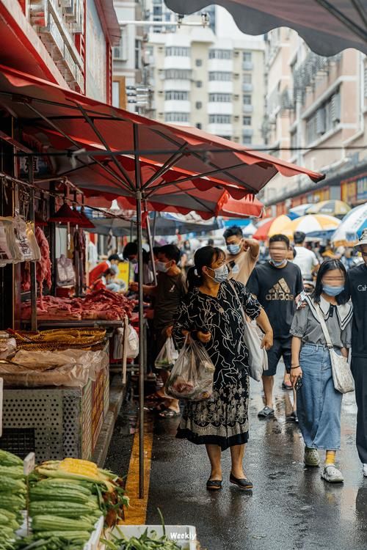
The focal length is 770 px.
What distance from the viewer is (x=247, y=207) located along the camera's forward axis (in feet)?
41.2

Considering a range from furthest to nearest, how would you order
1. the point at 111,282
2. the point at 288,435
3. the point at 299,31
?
the point at 111,282 → the point at 288,435 → the point at 299,31

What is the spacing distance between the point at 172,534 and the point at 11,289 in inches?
187

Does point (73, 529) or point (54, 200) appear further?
point (54, 200)

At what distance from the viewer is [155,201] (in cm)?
1234

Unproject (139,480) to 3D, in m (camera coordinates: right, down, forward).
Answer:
(-0.35, 1.63, 6.11)

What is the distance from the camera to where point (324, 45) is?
5.40 m

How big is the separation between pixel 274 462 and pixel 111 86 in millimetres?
18786

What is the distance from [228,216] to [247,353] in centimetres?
660

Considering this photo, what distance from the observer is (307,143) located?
5853cm

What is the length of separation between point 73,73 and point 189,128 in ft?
21.4

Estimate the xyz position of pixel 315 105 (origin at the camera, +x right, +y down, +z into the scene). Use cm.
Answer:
(908, -1166, 5325)

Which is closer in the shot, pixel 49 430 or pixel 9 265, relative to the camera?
pixel 49 430

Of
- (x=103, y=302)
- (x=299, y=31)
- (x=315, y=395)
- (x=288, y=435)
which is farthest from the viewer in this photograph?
(x=103, y=302)

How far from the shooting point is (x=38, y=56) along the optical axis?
21.2 feet

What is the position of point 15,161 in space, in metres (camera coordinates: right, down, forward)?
(-1.86, -1.26, 8.58)

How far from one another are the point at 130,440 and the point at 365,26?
5031mm

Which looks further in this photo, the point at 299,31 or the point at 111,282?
the point at 111,282

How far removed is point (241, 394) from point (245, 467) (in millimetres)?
1115

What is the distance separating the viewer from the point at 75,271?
12.8m

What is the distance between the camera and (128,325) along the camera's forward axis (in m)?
8.75

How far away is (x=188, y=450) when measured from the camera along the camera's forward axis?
303 inches

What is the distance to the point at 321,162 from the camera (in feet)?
172
